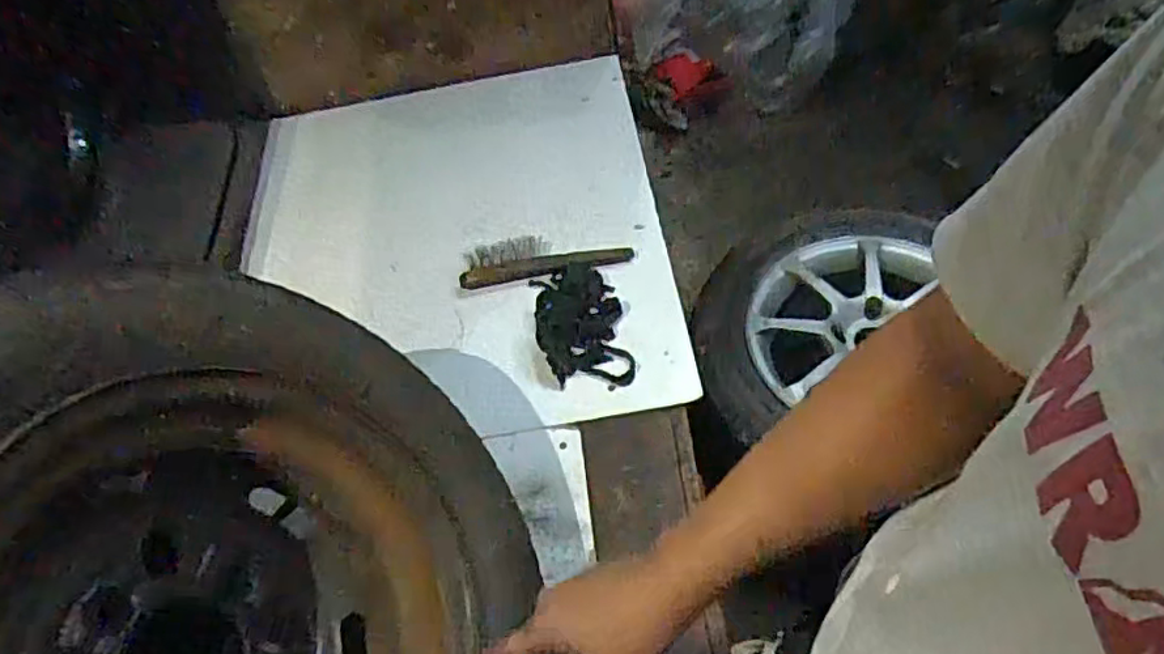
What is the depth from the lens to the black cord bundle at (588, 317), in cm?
85.6
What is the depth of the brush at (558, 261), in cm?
91.9
